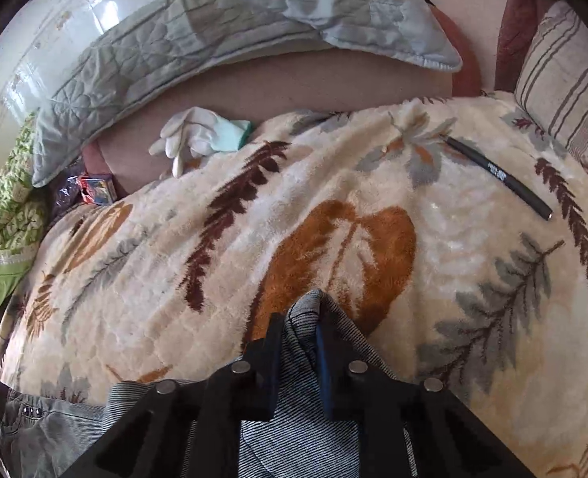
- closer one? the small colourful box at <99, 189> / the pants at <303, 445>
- The pants
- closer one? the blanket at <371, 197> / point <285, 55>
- The blanket at <371, 197>
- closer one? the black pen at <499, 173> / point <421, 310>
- Point <421, 310>
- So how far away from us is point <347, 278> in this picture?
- Approx. 16.4 centimeters
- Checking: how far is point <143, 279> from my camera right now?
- Approx. 20.8 centimeters
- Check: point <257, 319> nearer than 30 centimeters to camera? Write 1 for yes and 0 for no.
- 1
